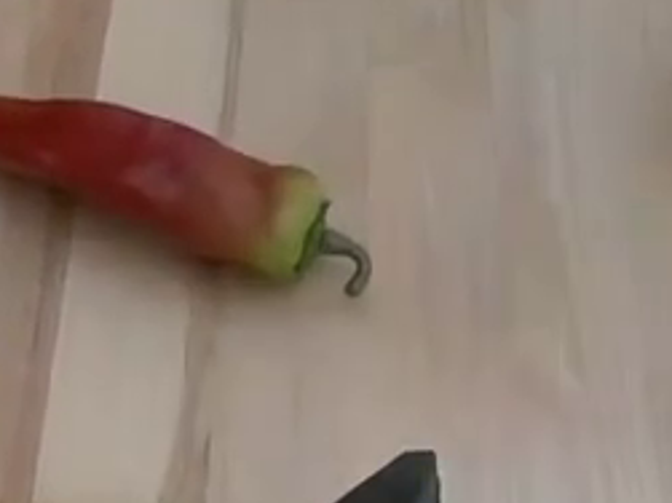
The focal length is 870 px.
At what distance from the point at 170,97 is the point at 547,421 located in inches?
6.82

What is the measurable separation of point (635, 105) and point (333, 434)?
17.9 cm

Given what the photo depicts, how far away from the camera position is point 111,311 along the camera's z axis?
286mm

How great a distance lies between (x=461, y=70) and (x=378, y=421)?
0.145m

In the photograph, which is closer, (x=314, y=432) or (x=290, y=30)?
(x=314, y=432)

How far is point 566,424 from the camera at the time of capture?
0.883 ft

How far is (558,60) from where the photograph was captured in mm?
345

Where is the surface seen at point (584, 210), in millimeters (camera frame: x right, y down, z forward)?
(91, -16, 310)

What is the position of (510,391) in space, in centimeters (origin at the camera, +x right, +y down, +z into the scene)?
(5.6, 4.5, 27.5)

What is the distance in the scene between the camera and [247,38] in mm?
343

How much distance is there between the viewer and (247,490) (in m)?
0.258

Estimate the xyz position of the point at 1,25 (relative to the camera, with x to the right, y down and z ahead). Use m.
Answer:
(-0.113, -0.077, 0.340)

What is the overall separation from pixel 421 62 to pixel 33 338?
0.552 ft

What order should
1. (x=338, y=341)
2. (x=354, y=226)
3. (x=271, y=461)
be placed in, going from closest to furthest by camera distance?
(x=271, y=461), (x=338, y=341), (x=354, y=226)

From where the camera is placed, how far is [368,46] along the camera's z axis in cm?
34.3

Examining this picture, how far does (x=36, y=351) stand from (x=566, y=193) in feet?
0.599

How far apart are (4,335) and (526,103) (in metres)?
0.196

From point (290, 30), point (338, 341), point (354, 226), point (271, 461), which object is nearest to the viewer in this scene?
point (271, 461)

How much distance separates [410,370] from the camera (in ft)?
0.910

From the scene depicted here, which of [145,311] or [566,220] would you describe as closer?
[145,311]

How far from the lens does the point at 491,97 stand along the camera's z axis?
0.334 meters

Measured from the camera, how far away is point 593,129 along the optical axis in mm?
329

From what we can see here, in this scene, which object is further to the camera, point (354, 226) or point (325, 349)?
point (354, 226)
